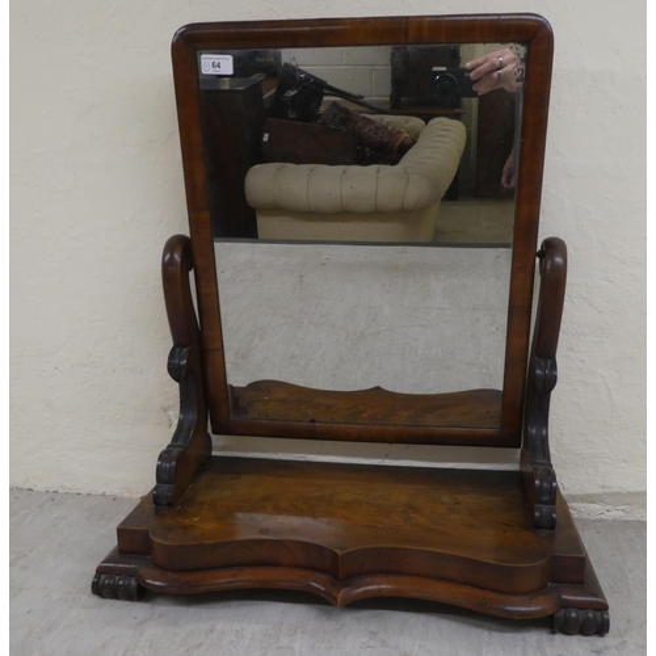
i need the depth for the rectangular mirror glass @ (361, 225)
1.66 m
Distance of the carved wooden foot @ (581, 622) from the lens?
1.60 m
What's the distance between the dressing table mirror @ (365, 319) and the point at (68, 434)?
0.52 m
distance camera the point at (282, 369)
1.75 m
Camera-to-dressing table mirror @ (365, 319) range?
1.71 m
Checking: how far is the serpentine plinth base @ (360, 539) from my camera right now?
1.62 m
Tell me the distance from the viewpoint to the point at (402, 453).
1.84 m
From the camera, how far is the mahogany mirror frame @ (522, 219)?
1.62 m
